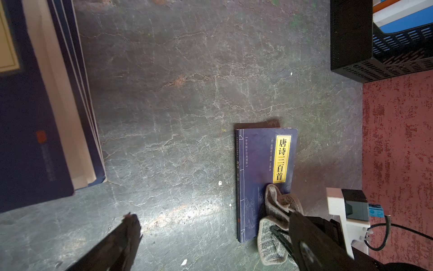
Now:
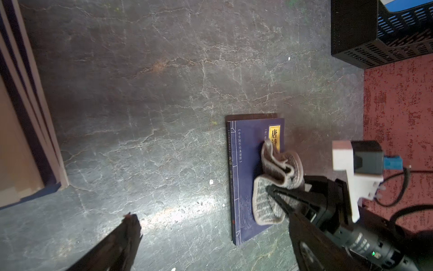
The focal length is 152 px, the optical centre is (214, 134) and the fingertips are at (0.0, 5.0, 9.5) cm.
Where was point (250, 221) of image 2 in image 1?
[254, 221]
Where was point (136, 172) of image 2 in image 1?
[157, 171]
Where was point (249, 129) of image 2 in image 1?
[256, 137]
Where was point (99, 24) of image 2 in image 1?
[134, 47]
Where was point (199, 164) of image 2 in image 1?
[209, 166]
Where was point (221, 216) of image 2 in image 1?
[228, 215]
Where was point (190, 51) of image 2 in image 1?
[206, 68]
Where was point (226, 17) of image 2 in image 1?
[236, 38]
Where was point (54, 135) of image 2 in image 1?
[98, 137]
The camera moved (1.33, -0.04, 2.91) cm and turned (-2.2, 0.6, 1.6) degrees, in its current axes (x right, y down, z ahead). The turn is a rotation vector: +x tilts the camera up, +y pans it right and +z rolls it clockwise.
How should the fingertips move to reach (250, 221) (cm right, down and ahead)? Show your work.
Match in image 1: (254, 221)
Lens distortion: small
With the camera's turn undone = (254, 221) rotated by (2.2, -0.6, -1.6) degrees = (254, 212)
Shift in y = 212 - 221 = -9 px, too small to triangulate
Depth by eye ≈ 25.5 cm
Right of the camera ≈ 6.1 cm
Down from the camera ≈ 13.7 cm
Offset = (right, down, depth) - fingertips = (6.1, 13.7, 25.5) - (0.0, 5.0, 9.5) = (6.1, 8.7, 16.0) cm
Would closing now pinch that exact spot? no
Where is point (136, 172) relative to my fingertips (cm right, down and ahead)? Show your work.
Match in image 1: (157, 171)
Lens distortion: small
With the camera's turn undone = (157, 171) rotated by (2.2, -0.6, -1.6) degrees = (157, 167)
Shift in x = 157 - 136 = 21 px
Pixels from centre = 157 - 214 = -57 px
Depth = (focal length · move right - pixels from centre · move ahead) / shift = (152 · 1.33 - (-57) · 2.91) / 21 = (202.16 - (-165.87)) / 21 = 368.03 / 21 = 17.5 cm
Right of the camera ≈ -9.0 cm
Down from the camera ≈ 4.0 cm
Offset = (right, down, depth) - fingertips = (-9.0, 4.0, 17.5) - (0.0, 5.0, 9.5) = (-9.0, -1.0, 8.0) cm
Would closing now pinch that exact spot? no
